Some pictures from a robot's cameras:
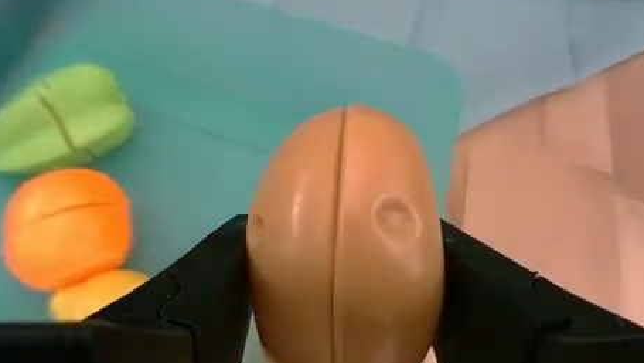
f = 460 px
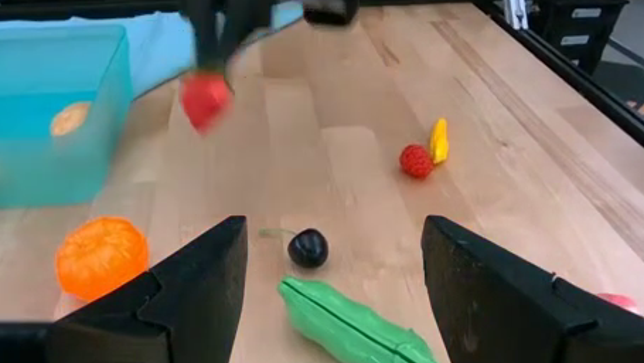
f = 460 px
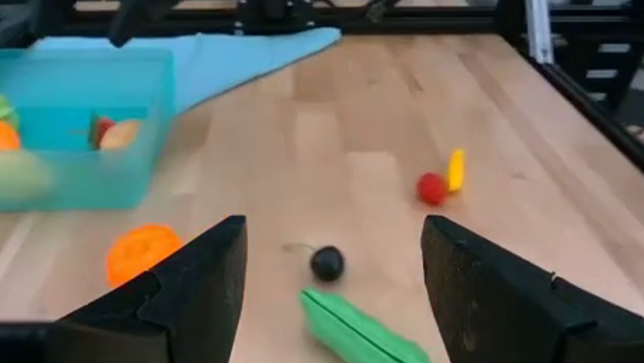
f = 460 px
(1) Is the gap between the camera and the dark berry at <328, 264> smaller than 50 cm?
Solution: yes
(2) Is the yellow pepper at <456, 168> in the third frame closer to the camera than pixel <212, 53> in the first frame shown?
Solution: no
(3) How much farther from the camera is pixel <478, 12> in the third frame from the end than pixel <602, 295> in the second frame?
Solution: 5.3 cm
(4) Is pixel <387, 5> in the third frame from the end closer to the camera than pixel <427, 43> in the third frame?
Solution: yes
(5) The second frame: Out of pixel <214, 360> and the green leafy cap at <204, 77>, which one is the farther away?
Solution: the green leafy cap at <204, 77>
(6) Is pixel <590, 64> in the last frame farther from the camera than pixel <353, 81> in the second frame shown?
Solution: yes
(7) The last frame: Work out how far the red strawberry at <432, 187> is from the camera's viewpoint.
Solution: around 39.1 cm
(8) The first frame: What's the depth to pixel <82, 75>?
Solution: around 21.9 cm
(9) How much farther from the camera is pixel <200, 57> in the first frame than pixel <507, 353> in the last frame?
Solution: 18.9 cm
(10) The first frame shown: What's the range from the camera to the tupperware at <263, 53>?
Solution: around 25.3 cm
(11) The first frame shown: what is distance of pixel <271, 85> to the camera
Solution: around 27.0 cm
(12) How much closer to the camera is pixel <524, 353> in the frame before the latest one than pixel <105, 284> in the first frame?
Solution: 11.1 cm
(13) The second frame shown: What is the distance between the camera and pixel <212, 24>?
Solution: around 30.0 cm
